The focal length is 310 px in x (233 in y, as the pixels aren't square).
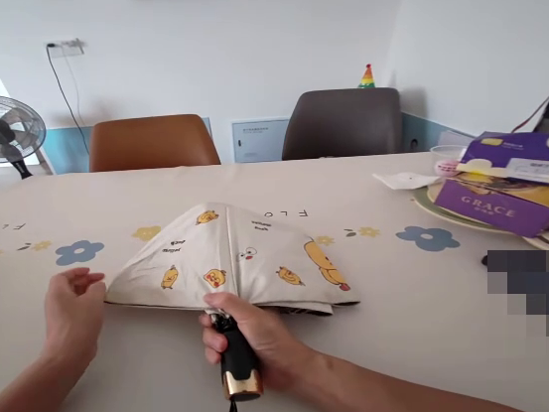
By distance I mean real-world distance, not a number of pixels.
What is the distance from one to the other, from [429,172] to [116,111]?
1.571 metres

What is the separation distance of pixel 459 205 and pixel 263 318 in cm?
40.1

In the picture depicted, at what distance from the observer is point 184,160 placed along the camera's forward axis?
3.343ft

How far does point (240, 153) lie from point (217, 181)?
3.994 ft

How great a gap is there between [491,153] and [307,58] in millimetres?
1213

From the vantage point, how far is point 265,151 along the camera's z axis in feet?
6.189

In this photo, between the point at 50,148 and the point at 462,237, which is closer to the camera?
the point at 462,237

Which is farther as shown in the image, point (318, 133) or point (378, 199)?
point (318, 133)

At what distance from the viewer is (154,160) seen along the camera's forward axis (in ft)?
3.270

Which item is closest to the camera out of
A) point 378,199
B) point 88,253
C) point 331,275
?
point 331,275

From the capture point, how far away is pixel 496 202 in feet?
1.609

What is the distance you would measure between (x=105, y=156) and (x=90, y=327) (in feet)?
2.887

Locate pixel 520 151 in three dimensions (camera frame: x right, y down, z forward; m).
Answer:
(0.331, -0.100, 0.496)

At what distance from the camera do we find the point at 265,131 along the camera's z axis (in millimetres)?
1757

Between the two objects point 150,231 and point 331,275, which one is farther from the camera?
point 150,231

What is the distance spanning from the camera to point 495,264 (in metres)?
0.441

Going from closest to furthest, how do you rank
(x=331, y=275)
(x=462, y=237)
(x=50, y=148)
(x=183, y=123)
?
1. (x=331, y=275)
2. (x=462, y=237)
3. (x=183, y=123)
4. (x=50, y=148)

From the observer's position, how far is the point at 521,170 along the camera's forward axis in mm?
497

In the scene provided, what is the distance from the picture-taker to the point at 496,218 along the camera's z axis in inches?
19.61

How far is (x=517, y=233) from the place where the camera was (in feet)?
1.616

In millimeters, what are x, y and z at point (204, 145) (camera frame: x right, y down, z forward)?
(-241, -277, 1029)

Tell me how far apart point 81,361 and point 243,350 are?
14.6 cm

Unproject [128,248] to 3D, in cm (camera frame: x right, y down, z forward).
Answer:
(-23.9, 9.2, 47.2)
